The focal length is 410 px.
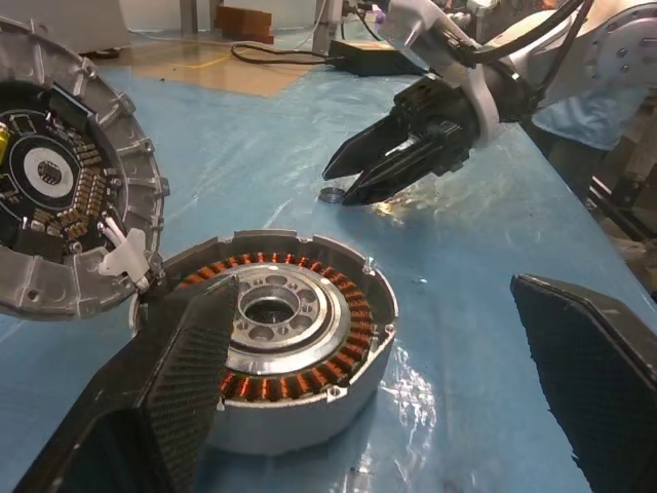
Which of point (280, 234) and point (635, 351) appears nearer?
point (635, 351)

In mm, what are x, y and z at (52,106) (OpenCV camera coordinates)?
(-85, -44, 120)

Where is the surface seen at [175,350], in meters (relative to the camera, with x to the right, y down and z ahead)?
(-0.026, 0.017, 0.067)

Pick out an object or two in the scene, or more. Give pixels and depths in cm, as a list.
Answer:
- lid [64, 194]: 11.9 cm
- motor housing [274, 334]: 13.1 cm

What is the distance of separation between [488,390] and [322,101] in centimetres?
46.4

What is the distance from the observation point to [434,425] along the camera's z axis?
0.503ft

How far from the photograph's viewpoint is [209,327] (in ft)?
0.270

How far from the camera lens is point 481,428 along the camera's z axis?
0.503 feet

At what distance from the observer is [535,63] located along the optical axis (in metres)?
0.262

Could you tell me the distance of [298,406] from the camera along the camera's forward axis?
0.355 feet

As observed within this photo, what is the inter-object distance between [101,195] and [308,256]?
8.3 centimetres

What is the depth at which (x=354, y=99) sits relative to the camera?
567 millimetres

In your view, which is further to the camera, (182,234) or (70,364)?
(182,234)

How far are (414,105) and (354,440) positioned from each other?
20.2 cm

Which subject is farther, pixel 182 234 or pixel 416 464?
pixel 182 234

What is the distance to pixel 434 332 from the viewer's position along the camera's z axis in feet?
0.642

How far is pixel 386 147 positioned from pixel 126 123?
0.185 m

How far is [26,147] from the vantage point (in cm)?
11.1
